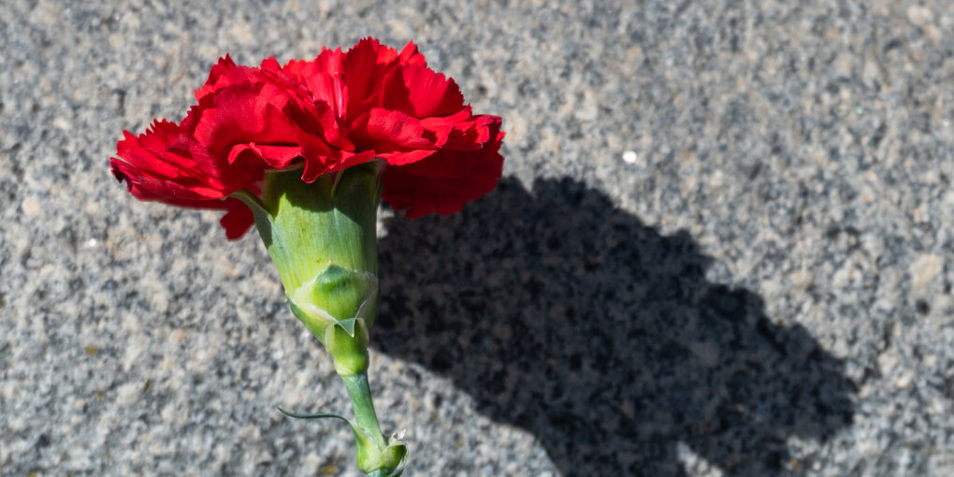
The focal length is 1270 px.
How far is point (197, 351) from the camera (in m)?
0.254
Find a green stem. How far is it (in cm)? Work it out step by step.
Pixel: (365, 408)
Edges: (352, 375), (380, 450)
Apparent size = sqrt((380 - 352)^2 + (450 - 375)^2) = 80 px
Physical size: about 1.3 cm
Distance from the camera = focal length * physical size / apparent size = 1270 * 1.3 / 80 = 20.6 cm
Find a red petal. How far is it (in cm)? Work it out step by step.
Pixel: (443, 180)
Edges: (383, 199), (503, 160)
Apparent size = sqrt((503 - 383)^2 + (199 - 160)^2) = 126 px
Physical size: about 2.2 cm
Distance from the camera = focal length * physical size / apparent size = 1270 * 2.2 / 126 = 22.2 cm
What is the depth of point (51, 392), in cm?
25.0
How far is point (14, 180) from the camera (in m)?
0.253
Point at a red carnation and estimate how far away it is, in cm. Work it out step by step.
Pixel: (320, 133)
Edges: (120, 147), (499, 122)
Apparent size = sqrt((499 - 120)^2 + (147 - 122)^2) = 380 px
Physical size: about 5.8 cm
Distance from the camera = focal length * physical size / apparent size = 1270 * 5.8 / 380 = 19.4 cm
